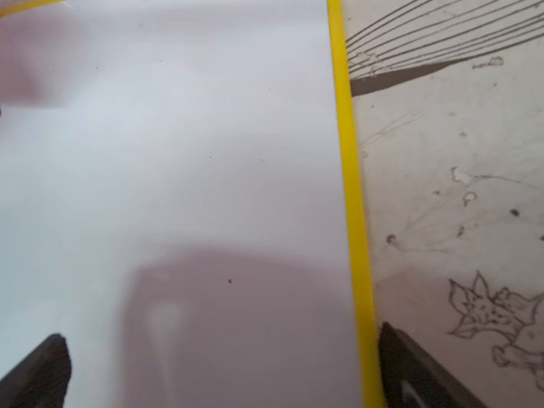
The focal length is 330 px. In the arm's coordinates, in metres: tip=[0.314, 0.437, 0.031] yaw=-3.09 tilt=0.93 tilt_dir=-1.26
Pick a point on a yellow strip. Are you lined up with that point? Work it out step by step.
Yellow strip: pixel (374, 405)
Going straight down, the gripper lands at: (241, 350)
Error right in the image ≈ 0.038 m
Error up in the image ≈ -0.013 m
Image right, in the arm's axes = (cos(yaw), sin(yaw)) = (cos(-3.09), sin(-3.09)) = (-0.999, -0.052)
Image up, in the arm's axes = (-sin(yaw), cos(yaw)) = (0.052, -0.999)
Move = error right * image right + error up * image up = 0.038 * (-0.999, -0.052) + (-0.013) * (0.052, -0.999) = (-0.039, 0.011) m
Goal = tip + move = (0.314, 0.437) + (-0.039, 0.011) = (0.275, 0.448) m
Distance to move = sqrt((-0.039)^2 + 0.011^2) = 0.041 m
Lined up (within 0.02 m)? 0.041 >= 0.02, so no
